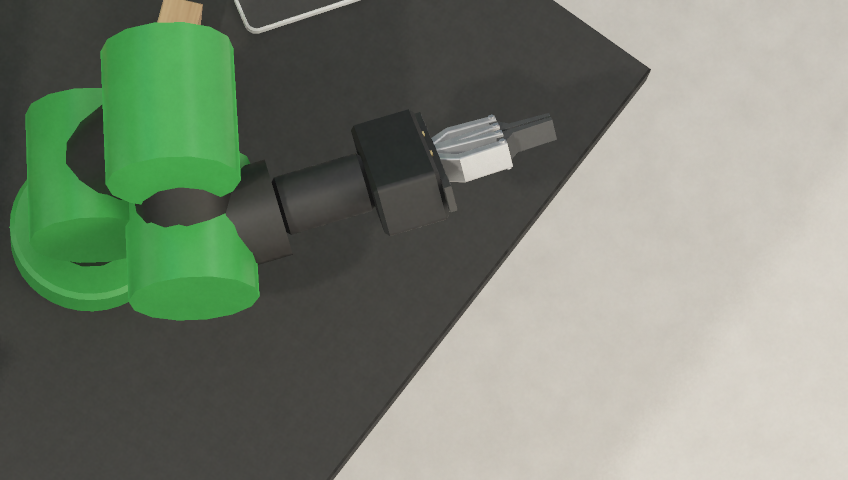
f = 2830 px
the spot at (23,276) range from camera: 2.30 m
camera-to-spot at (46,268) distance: 2.27 m
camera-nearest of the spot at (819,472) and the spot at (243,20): the spot at (243,20)
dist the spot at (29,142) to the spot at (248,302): 0.21 m
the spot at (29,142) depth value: 2.19 m
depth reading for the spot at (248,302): 2.16 m
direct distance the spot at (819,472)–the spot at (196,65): 1.45 m
